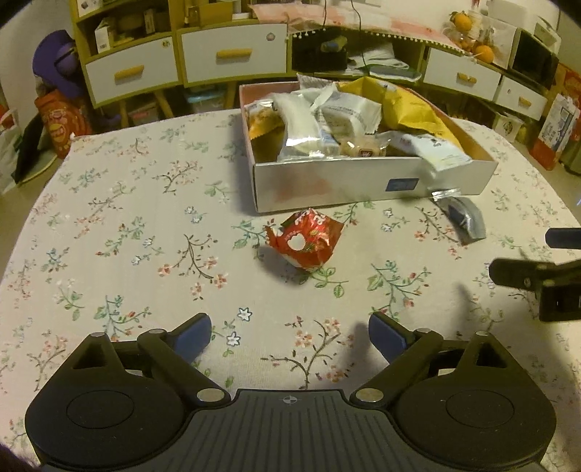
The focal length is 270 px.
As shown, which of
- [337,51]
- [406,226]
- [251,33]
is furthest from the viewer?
[337,51]

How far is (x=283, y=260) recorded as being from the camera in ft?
0.636

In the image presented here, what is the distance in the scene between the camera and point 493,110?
985mm

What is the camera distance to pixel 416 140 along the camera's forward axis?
20.6 centimetres

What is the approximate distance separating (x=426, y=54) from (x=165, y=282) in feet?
3.939

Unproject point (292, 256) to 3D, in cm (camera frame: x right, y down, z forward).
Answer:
(0.0, 0.3, 16.5)

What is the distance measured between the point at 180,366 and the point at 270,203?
155 millimetres

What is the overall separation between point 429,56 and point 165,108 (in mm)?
1074

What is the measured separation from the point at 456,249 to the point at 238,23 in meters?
0.935

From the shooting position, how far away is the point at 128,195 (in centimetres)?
23.7

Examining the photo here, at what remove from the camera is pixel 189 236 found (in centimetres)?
20.6

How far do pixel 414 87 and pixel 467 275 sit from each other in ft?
3.748

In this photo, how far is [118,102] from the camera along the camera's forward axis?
795 millimetres

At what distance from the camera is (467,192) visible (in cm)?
24.3

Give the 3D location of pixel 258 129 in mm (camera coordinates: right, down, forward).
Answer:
(-32, -118, 244)

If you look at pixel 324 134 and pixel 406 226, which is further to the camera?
pixel 406 226

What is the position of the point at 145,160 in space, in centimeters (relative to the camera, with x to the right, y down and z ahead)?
(-17.2, -10.7, 27.4)

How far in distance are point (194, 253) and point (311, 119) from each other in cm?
13.7

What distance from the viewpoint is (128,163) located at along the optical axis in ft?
0.895

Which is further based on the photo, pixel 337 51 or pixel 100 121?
pixel 100 121

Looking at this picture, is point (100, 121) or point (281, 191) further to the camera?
point (100, 121)

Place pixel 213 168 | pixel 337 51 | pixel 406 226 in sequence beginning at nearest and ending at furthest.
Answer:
1. pixel 406 226
2. pixel 213 168
3. pixel 337 51

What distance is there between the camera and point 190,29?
63.3cm
